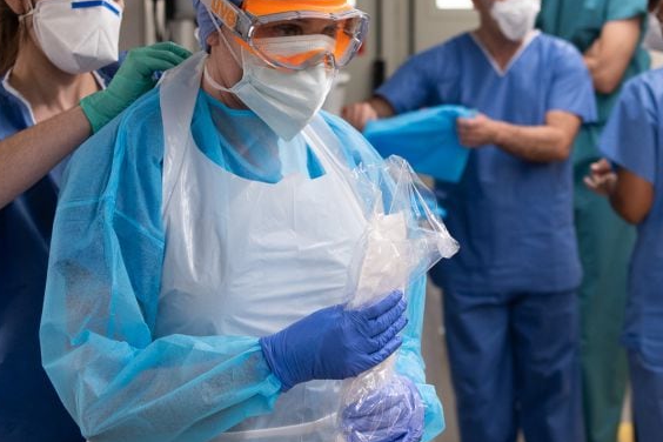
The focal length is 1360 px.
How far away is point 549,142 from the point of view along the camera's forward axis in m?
3.23

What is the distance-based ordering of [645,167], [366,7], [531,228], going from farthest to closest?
[366,7], [531,228], [645,167]

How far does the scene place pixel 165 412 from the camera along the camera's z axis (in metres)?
1.45

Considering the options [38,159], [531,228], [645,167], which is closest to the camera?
[38,159]

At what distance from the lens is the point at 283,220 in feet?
5.15

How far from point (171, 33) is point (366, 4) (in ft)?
3.28

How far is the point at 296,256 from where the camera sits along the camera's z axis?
1566 millimetres

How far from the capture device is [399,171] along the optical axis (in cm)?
165

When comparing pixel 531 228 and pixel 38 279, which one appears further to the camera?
pixel 531 228

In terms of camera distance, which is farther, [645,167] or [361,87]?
[361,87]

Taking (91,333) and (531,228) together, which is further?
(531,228)

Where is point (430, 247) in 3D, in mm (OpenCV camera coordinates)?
(115, 31, 1575)

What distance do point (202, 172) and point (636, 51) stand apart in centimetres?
245

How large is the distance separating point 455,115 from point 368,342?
5.89ft

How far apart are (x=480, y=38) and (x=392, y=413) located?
2085mm

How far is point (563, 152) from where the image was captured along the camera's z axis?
3258 mm

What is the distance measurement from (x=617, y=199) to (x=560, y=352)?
640 mm

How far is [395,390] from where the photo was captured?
151cm

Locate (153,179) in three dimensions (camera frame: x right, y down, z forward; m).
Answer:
(-0.20, -0.05, 1.54)

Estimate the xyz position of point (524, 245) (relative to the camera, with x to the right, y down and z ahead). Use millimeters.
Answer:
(473, 59, 3308)

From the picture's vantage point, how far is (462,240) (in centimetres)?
337

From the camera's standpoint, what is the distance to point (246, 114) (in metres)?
1.65

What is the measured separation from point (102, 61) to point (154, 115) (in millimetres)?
409
